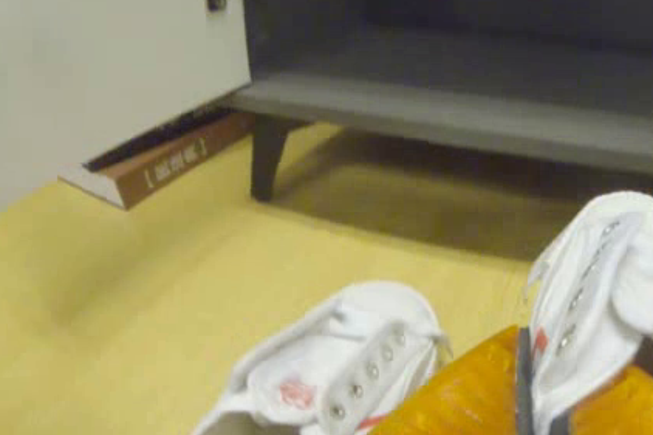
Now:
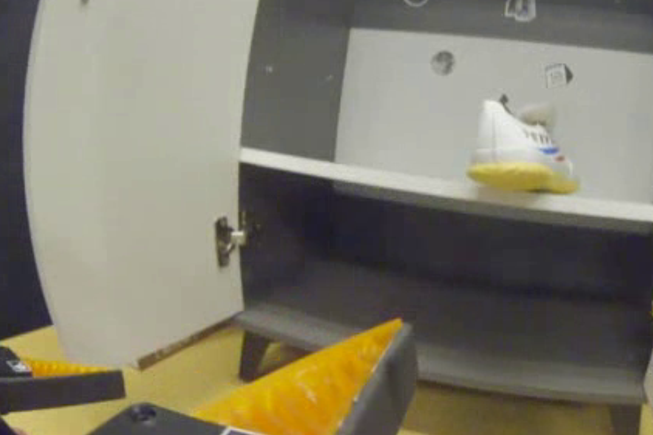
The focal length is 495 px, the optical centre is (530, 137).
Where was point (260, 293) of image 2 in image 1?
[277, 60]
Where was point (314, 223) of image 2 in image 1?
out of view
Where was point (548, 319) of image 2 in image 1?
out of view
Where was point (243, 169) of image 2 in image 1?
out of view
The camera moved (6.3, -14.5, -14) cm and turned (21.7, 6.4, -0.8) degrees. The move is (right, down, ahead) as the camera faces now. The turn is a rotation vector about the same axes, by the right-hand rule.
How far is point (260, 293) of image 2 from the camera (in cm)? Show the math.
Match in image 1: (277, 60)
Lens distortion: too large to triangulate
Depth by eye ≈ 52.0 cm
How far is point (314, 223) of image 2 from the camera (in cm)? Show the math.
Match in image 1: out of view, so can't triangulate
Depth by eye ≈ 66.2 cm
